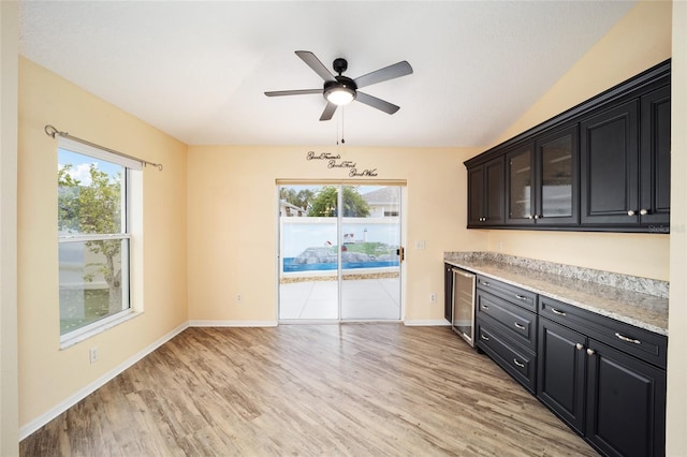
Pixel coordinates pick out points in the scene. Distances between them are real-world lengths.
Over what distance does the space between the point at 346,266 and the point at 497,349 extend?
2200 millimetres

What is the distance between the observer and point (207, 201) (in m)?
3.97

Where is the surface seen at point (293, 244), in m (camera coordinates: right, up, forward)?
(-0.77, -0.24, 4.29)

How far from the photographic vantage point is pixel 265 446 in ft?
6.01

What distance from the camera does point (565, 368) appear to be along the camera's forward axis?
2000mm

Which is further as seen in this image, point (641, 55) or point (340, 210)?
point (340, 210)

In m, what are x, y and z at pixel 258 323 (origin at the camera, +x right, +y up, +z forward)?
(-1.23, -1.37, 3.99)

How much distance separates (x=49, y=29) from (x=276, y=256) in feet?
9.72

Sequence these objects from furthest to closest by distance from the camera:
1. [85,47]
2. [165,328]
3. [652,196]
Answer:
[165,328] → [85,47] → [652,196]

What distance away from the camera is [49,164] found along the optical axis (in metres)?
2.08

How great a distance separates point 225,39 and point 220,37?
39 mm

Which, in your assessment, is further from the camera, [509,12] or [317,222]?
[317,222]

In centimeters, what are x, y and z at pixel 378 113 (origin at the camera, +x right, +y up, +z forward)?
(41, 136, 325)

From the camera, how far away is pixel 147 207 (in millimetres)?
3148

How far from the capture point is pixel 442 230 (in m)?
4.07

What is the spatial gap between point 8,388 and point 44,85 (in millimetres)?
2243

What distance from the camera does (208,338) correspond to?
3.57m

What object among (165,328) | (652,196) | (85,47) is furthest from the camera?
(165,328)

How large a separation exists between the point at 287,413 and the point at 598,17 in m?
3.98

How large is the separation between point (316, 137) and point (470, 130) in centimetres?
205

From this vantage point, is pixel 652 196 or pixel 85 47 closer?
pixel 652 196

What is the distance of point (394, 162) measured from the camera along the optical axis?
4.07 m

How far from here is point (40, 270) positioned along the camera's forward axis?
2.01 meters
